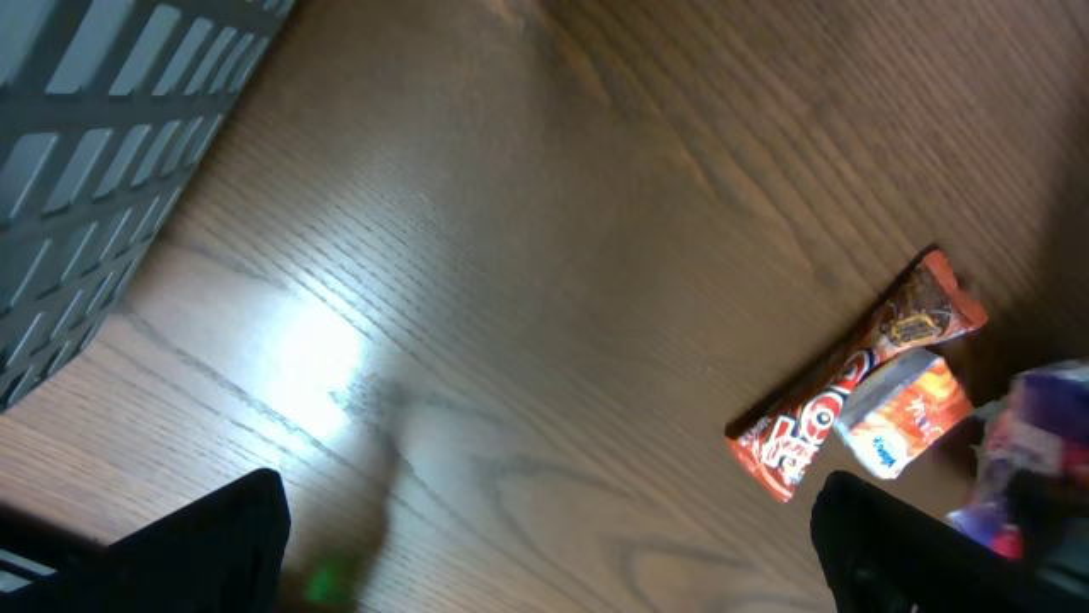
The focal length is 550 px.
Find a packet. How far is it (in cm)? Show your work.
Pixel: (928, 312)
Edges: (749, 472), (957, 284)
Apparent size = sqrt((957 - 749)^2 + (472 - 284)^2) = 280 px
Physical size: about 17.0 cm
Distance from the camera = focal length * physical size / apparent size = 550 * 17.0 / 280 = 33.4 cm
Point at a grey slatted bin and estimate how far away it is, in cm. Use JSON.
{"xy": [126, 70], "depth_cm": 15.0}
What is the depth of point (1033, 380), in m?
0.34
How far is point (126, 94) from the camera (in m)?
0.16
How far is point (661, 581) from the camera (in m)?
0.40
